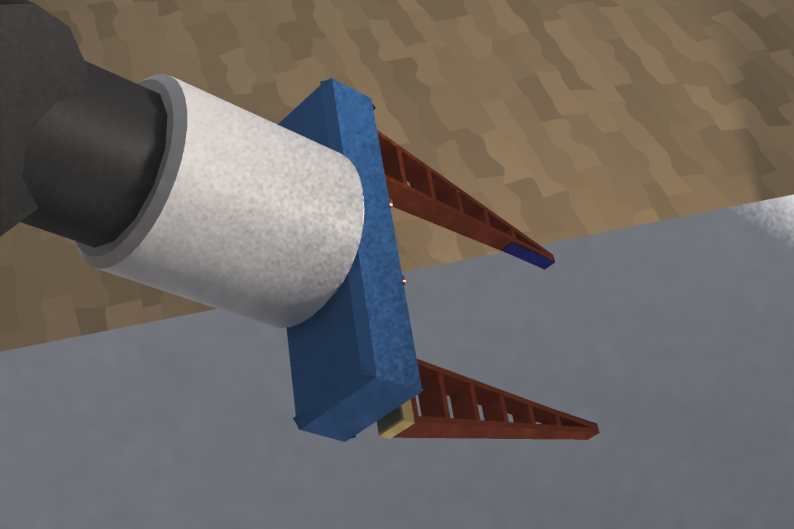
<question>nearer the camera? the spot at (468, 141) or the spot at (242, 191)</question>
<answer>The spot at (242, 191)</answer>
<question>Distance from the spot at (398, 221) to the spot at (468, 141)?</question>
<answer>282 millimetres</answer>
<question>Of the spot at (10, 0) and the spot at (398, 221), which one is farther from the camera?</question>
<answer>The spot at (398, 221)</answer>
<question>Less than 400 millimetres from the camera: is that where the spot at (543, 396) is?</question>
<answer>No</answer>
<question>What is the distance between the camera and the spot at (414, 341)?</question>
<answer>892 millimetres</answer>
